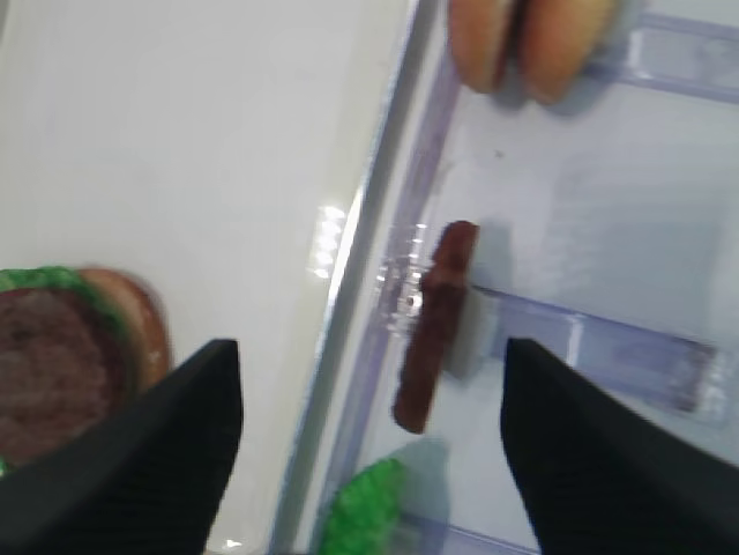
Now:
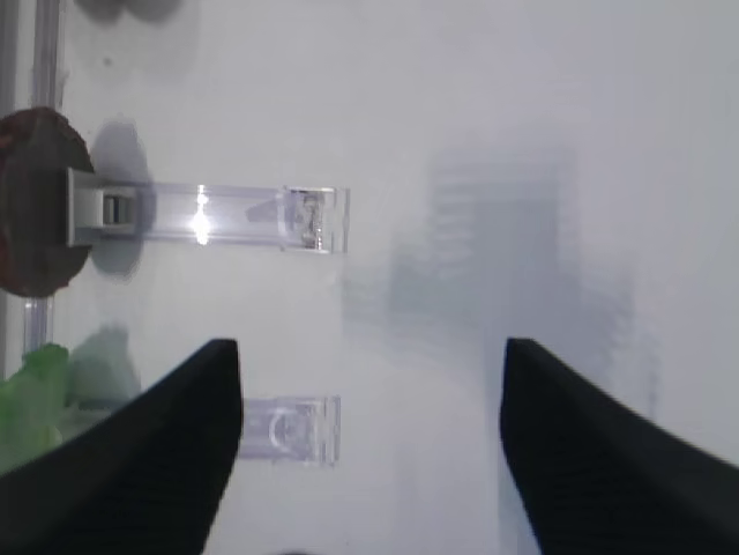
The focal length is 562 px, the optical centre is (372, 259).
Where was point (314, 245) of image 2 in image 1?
[694, 410]
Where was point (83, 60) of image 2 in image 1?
[472, 149]
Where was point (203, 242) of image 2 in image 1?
hidden
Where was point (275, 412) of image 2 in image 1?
out of view
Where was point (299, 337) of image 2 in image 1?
hidden
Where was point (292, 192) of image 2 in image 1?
[682, 342]
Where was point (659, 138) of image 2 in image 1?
out of view
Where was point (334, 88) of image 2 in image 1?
out of view
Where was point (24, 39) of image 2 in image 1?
[414, 117]
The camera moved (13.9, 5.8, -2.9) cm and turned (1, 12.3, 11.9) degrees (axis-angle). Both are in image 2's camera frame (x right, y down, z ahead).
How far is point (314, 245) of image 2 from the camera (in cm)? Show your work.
Match in image 1: (694, 410)
Lens distortion: small
Corrected for the turn = (694, 410) rotated by (-1, -12.3, -11.9) degrees = (573, 354)
Shift in x = 573 - 314 = 259 px
Pixels from centre = 573 - 372 = 201 px
Depth = (focal length * move right - pixels from centre * move ahead) / shift = (562 * 13.9 - 201 * (-2.9)) / 259 = (7811.8 - (-582.9)) / 259 = 8394.7 / 259 = 32.4 cm
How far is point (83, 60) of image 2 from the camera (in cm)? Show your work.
Match in image 1: (472, 149)
Lens distortion: small
Corrected for the turn = (472, 149) rotated by (-1, -12.3, -11.9) degrees = (328, 155)
Shift in x = 328 - 83 = 245 px
Pixels from centre = 328 - 372 = -44 px
Depth = (focal length * move right - pixels from centre * move ahead) / shift = (562 * 13.9 - (-44) * (-2.9)) / 245 = (7811.8 - 127.6) / 245 = 7684.2 / 245 = 31.4 cm
